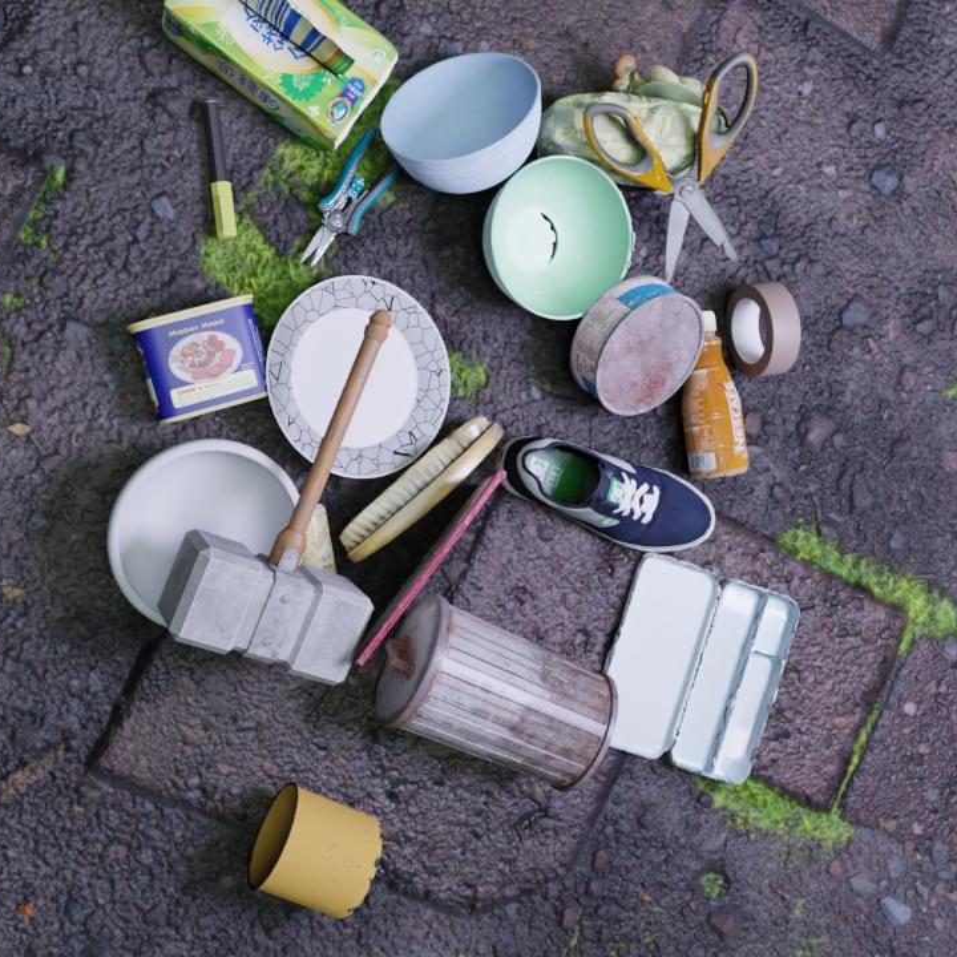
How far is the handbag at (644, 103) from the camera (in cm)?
117.4
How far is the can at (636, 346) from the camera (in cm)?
118.2
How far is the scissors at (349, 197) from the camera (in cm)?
115.3
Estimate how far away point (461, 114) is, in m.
1.096
